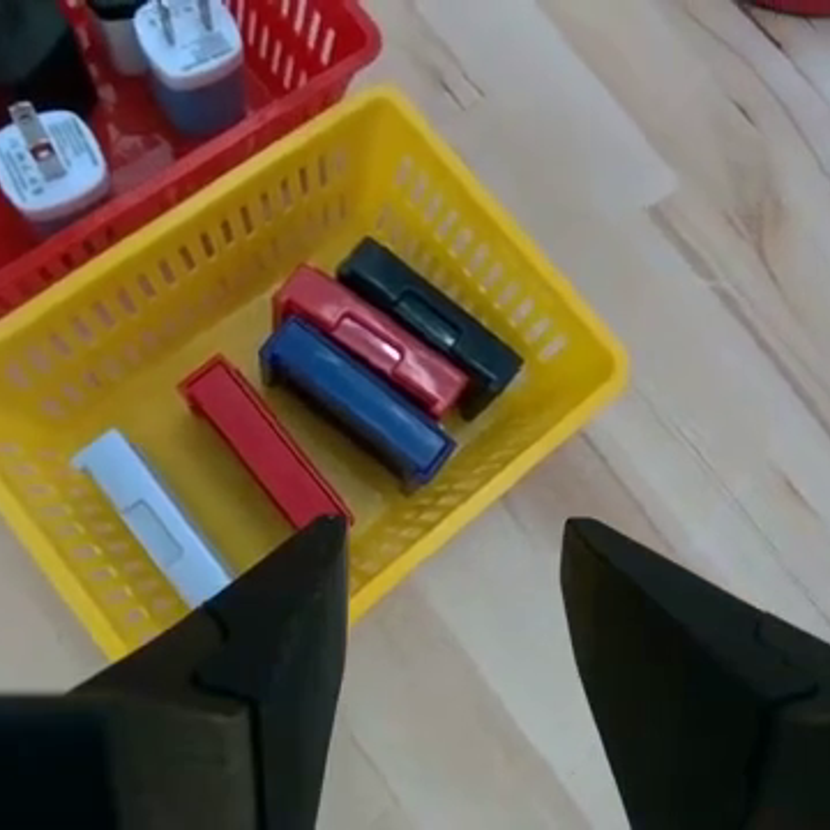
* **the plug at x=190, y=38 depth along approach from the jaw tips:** 165 millimetres
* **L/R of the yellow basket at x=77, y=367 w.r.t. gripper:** Left
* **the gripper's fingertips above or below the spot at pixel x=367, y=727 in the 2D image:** Above
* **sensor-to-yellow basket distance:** 217 millimetres
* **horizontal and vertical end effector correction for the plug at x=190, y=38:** 74 millimetres to the left, 85 millimetres up
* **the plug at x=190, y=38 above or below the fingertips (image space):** Above
